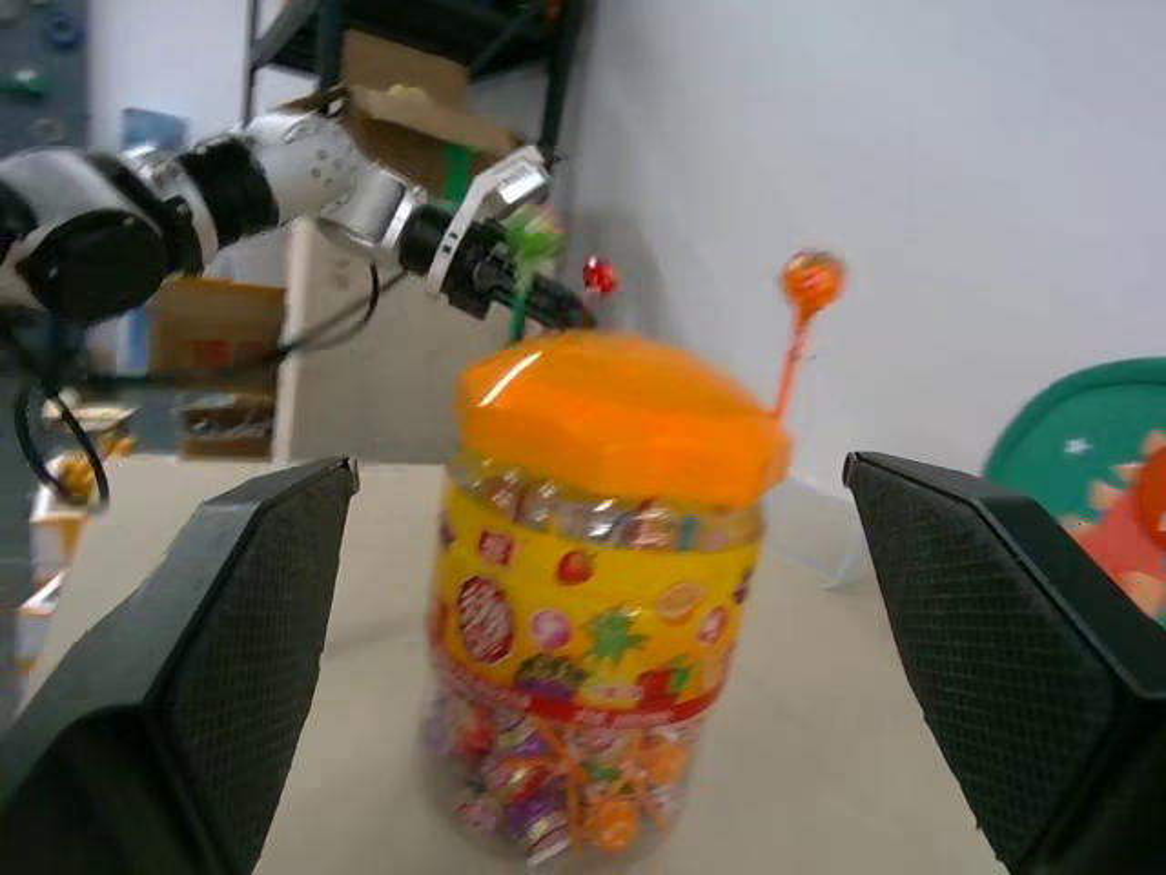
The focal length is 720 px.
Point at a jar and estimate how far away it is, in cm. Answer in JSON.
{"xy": [616, 463], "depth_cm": 24.7}
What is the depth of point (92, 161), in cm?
34.4
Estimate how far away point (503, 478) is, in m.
0.27
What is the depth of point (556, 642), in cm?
26.3
